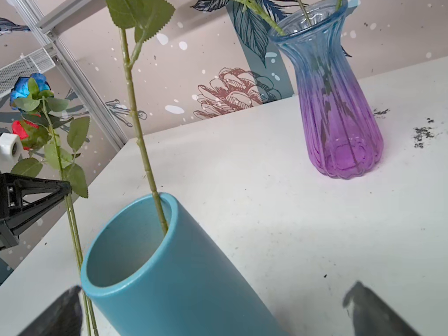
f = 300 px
Prompt: If paper is unrolled rightward across the image from beyond both, which of the blue vase at (165, 286) or the purple vase at (343, 135) vanishes under it first?
Response: The blue vase.

Prompt: In a depth map from this camera where larger values mean farther, would the purple vase at (343, 135) have a smaller value than the blue vase at (165, 286)?
Response: No.

Prompt: Consider two statements: the blue vase at (165, 286) is to the right of the purple vase at (343, 135), and the blue vase at (165, 286) is to the left of the purple vase at (343, 135). Which statement fails, the second claim or the first claim?
Response: The first claim.

Prompt: Assuming the blue vase at (165, 286) and the purple vase at (343, 135) were identical in real size, which would cover more pixels, the purple vase at (343, 135) or the blue vase at (165, 286)?
Response: The blue vase.

